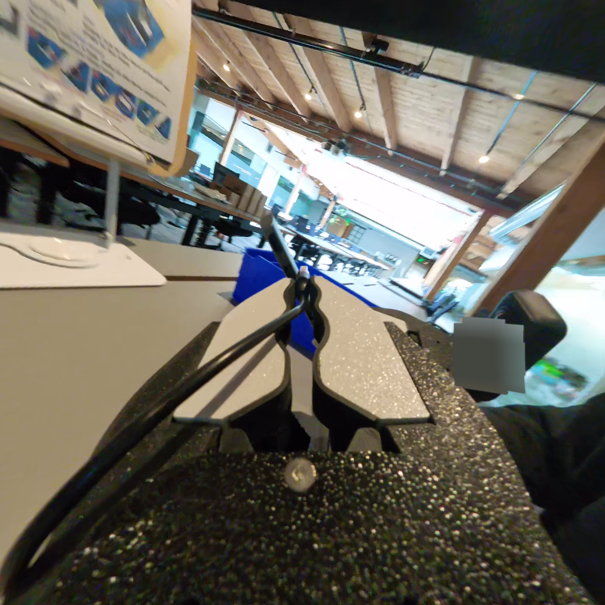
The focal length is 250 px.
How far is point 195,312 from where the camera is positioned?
1.263 ft

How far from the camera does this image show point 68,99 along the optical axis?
307mm

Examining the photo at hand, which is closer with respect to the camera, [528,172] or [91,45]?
[91,45]

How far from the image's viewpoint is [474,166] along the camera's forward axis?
16.073 feet

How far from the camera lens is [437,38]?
169.8cm

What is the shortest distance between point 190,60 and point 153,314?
16.58 inches

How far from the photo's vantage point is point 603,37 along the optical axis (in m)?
1.39

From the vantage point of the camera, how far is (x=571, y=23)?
142.7 cm

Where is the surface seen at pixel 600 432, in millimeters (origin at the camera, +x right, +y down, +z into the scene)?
(349, 153, 298)

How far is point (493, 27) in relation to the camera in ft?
5.15

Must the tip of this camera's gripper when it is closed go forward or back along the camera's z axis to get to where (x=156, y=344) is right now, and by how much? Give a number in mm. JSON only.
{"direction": "forward", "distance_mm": 141}

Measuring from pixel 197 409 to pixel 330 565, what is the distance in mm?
43

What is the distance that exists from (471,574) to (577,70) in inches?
98.34

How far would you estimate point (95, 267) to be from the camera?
35.2 cm

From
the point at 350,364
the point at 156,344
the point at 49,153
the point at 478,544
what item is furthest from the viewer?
the point at 49,153

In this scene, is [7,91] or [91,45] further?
[91,45]

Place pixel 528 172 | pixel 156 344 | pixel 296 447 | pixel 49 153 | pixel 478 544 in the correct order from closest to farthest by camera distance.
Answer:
pixel 478 544
pixel 296 447
pixel 156 344
pixel 49 153
pixel 528 172

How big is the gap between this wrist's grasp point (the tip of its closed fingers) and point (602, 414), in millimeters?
421

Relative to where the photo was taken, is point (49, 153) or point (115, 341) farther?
point (49, 153)

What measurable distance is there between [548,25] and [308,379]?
2.48m

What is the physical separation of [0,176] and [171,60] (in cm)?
162.1

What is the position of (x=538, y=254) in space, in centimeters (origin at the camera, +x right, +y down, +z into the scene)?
(131.8, -26.6, 141.5)

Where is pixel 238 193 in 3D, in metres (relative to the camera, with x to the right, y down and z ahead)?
(-0.672, -1.153, 2.672)

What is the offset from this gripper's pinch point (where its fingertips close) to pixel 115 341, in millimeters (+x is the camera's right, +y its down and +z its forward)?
(-192, 49, 117)

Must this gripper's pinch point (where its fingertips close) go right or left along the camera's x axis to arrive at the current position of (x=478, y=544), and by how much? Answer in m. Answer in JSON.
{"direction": "right", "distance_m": 0.029}

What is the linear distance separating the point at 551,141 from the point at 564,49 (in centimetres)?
239.4

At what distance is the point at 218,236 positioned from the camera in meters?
4.32
